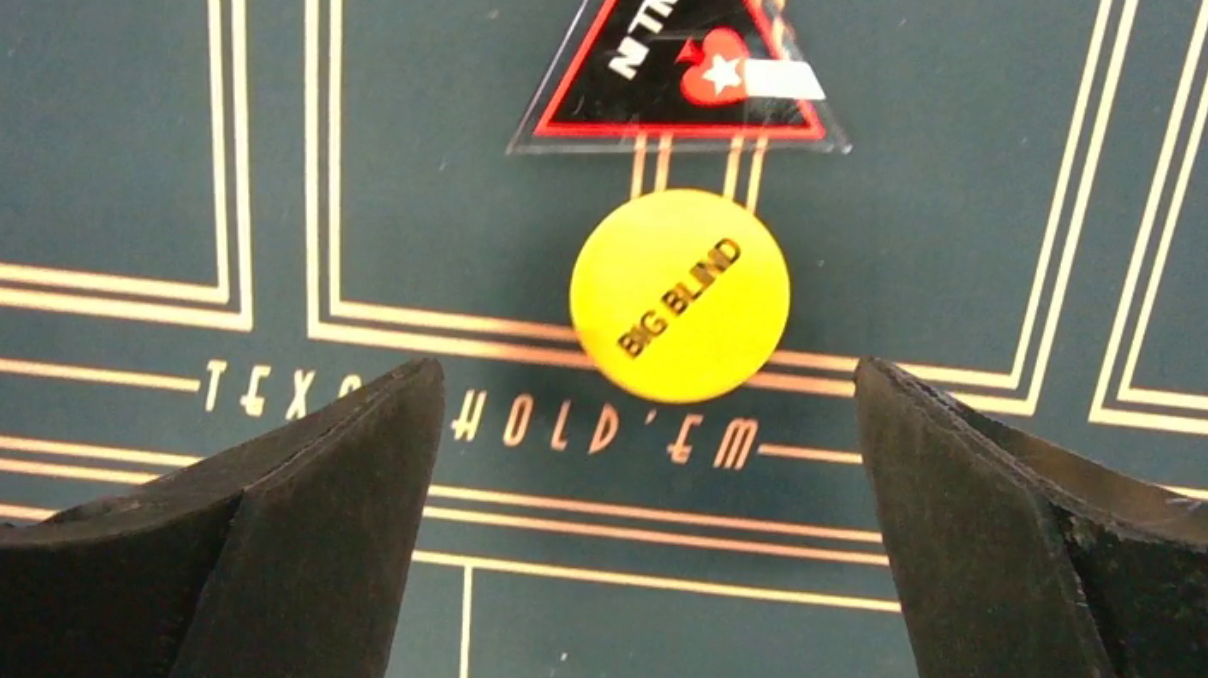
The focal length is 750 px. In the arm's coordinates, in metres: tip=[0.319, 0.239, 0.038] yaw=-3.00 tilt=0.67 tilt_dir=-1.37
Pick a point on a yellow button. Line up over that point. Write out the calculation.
Yellow button: at (682, 279)
Going straight down, the gripper lands at: (648, 390)
Gap right in the image ≈ 0.008 m
Gap up in the image ≈ 0.025 m
Image right, in the arm's axes = (cos(yaw), sin(yaw)) = (cos(-3.00), sin(-3.00)) = (-0.990, -0.141)
Image up, in the arm's axes = (-sin(yaw), cos(yaw)) = (0.141, -0.990)
Move = gap right × image right + gap up × image up = 0.008 × (-0.990, -0.141) + 0.025 × (0.141, -0.990) = (-0.004, -0.026) m
Target = tip + move = (0.319, 0.239) + (-0.004, -0.026) = (0.315, 0.213) m
Length of the move = √((-0.004)² + (-0.026)²) = 0.026 m
Lined up before moving (within 0.02 m)? 0.026 ≥ 0.02, so no
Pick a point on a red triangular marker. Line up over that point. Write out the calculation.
Red triangular marker: at (677, 65)
Going straight down, the gripper lands at: (648, 390)
Gap right in the image ≈ 0.007 m
Gap up in the image ≈ 0.070 m
Image right, in the arm's axes = (cos(yaw), sin(yaw)) = (cos(-3.00), sin(-3.00)) = (-0.990, -0.141)
Image up, in the arm's axes = (-sin(yaw), cos(yaw)) = (0.141, -0.990)
Move = gap right × image right + gap up × image up = 0.007 × (-0.990, -0.141) + 0.070 × (0.141, -0.990) = (0.003, -0.070) m
Target = tip + move = (0.319, 0.239) + (0.003, -0.070) = (0.322, 0.169) m
Length of the move = √(0.003² + (-0.070)²) = 0.070 m
Lined up before moving (within 0.02 m)? 0.070 ≥ 0.02, so no
